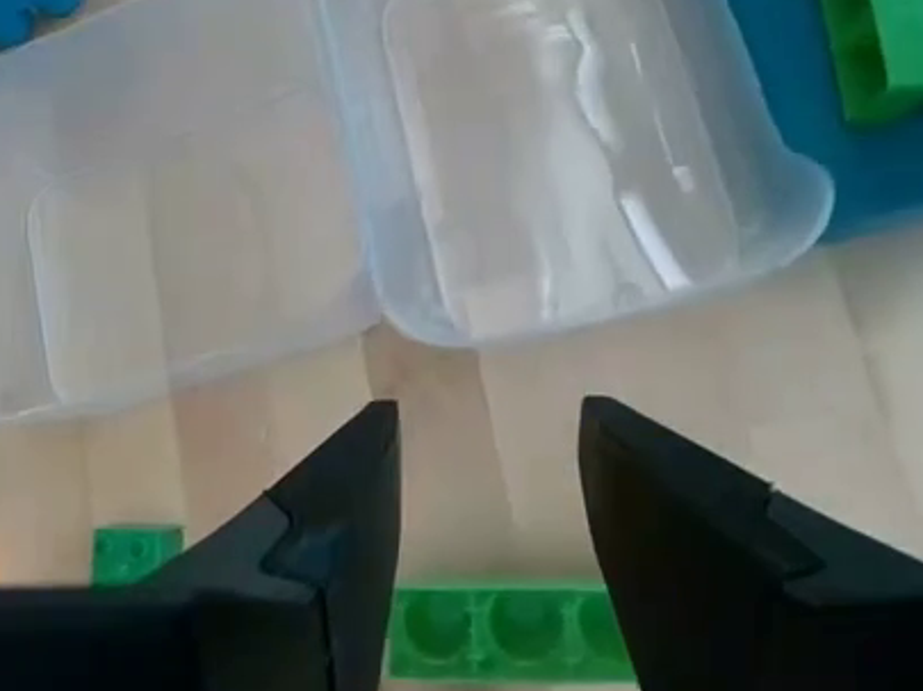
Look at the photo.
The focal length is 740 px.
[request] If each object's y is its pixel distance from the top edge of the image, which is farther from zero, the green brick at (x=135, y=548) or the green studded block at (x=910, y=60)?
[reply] the green brick
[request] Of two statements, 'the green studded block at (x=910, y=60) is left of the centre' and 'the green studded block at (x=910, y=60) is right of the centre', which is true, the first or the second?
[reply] the second
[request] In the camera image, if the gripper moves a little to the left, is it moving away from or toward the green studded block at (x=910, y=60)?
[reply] away from
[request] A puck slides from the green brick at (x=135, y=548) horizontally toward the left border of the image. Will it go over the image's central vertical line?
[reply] no
